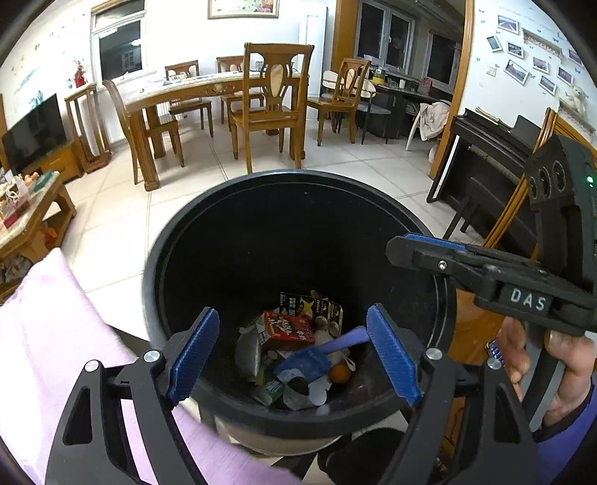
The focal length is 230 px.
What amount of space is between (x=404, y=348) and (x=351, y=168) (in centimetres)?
207.7

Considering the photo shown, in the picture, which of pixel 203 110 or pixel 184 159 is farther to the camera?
pixel 203 110

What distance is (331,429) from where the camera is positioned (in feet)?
0.32

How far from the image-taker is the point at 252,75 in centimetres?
122.4

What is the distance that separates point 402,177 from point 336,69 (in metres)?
2.08

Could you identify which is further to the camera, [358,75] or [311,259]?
[358,75]

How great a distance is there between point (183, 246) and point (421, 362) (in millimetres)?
225

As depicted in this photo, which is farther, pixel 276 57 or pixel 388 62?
pixel 388 62

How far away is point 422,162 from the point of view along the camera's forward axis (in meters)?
2.37

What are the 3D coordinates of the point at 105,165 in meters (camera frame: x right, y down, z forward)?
(-2.308, -0.963, 1.956)

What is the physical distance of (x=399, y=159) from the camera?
232.4cm

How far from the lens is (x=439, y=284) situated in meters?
0.19

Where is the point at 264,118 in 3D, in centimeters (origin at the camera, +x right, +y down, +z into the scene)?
(-23.2, -86.5, 143.3)

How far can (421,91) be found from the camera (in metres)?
3.28

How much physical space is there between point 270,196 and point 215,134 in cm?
264.5

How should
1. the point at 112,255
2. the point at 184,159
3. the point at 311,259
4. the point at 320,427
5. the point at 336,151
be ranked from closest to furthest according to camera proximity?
the point at 320,427
the point at 311,259
the point at 112,255
the point at 184,159
the point at 336,151

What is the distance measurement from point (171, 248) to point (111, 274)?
1.21m

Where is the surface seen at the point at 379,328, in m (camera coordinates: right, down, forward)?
(0.038, 0.040, 0.099)

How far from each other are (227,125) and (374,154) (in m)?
1.89

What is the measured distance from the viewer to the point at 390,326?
0.09 m

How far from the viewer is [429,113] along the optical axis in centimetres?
197.7

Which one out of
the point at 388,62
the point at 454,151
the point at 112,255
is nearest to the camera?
the point at 112,255

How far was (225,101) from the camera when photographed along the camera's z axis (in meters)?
2.31
